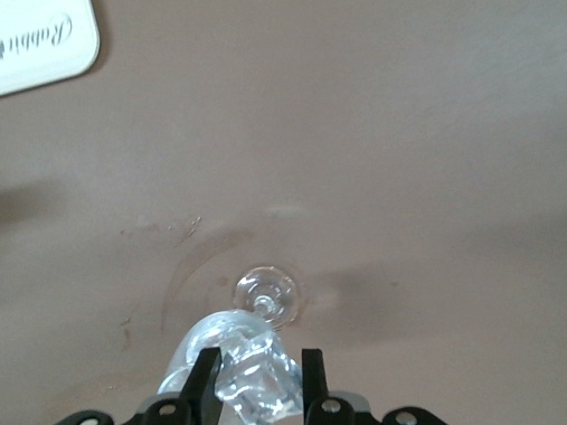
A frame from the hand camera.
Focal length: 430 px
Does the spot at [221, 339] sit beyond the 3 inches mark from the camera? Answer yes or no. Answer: Yes
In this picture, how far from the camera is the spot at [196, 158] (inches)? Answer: 17.2 inches
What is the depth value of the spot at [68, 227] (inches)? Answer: 18.6 inches
